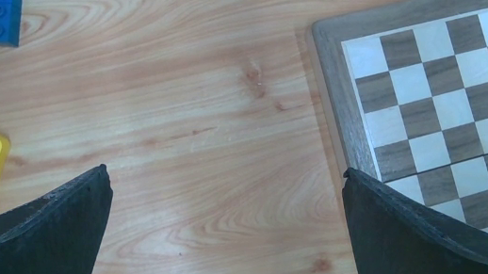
In a straight line, how far is the board at pixel (482, 87) from the fingertips (centimetres)? Leave out the unit.

29.7

